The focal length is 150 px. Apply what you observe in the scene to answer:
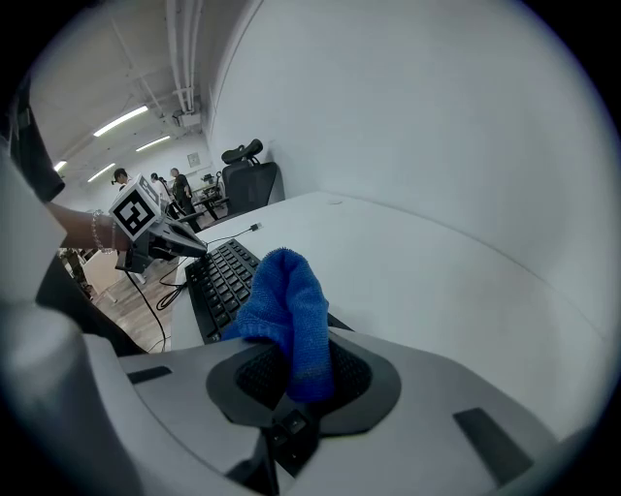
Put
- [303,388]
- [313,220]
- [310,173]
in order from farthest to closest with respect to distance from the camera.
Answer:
[310,173], [313,220], [303,388]

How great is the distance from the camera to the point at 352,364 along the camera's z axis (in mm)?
64

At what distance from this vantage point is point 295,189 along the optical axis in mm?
838

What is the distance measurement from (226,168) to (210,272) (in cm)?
159.2

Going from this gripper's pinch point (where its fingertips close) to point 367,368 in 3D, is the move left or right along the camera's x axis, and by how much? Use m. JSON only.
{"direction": "right", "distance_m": 0.035}

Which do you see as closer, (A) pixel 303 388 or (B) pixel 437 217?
(A) pixel 303 388

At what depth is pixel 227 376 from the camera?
0.046 meters

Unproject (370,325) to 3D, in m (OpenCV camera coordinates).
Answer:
(0.072, 0.082, 0.150)

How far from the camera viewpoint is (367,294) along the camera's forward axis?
7.23 inches

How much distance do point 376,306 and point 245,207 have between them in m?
1.127

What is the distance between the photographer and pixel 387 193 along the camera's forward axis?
405 mm

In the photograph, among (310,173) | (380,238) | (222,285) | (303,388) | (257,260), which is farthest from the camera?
(310,173)

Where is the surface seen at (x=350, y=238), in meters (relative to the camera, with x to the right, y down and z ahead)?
(0.091, -0.031, 0.299)

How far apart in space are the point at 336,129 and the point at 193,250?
1.949ft

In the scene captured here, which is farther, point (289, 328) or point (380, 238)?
point (380, 238)

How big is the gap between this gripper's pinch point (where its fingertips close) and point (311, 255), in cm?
17.2

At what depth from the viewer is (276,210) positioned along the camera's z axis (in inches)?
20.29

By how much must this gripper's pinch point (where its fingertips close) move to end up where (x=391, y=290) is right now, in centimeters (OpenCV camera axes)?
(12.3, -0.2, 7.6)

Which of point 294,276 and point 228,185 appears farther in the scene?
point 228,185

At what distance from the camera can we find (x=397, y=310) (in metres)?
0.157

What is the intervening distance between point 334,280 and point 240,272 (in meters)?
0.146

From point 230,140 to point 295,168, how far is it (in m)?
1.648

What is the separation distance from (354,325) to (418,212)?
0.378 m

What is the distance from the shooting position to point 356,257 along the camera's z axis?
248 mm

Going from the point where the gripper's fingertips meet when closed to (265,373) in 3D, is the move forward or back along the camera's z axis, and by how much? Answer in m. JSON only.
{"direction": "back", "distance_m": 0.039}

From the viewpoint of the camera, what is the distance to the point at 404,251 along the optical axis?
0.242 metres

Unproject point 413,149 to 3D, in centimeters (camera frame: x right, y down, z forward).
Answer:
(27.6, -27.0, 28.3)
